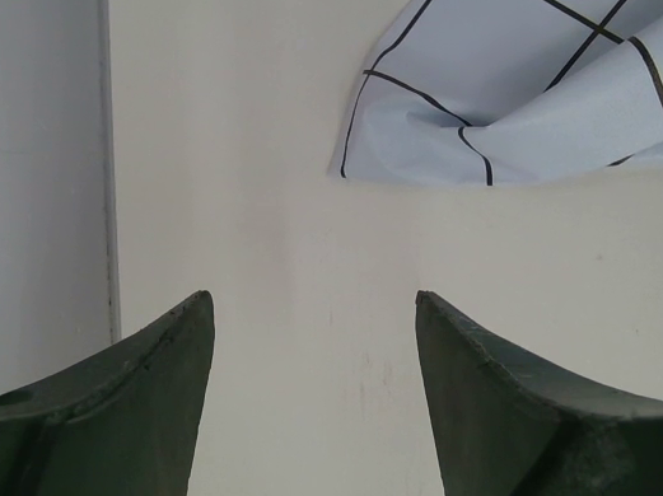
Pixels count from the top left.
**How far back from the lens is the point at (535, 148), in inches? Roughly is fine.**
9

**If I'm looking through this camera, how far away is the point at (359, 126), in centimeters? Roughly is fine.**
29

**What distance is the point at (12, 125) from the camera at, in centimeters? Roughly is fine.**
37

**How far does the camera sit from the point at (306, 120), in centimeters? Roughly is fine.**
31

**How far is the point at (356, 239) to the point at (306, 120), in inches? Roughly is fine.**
3

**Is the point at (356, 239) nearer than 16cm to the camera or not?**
no

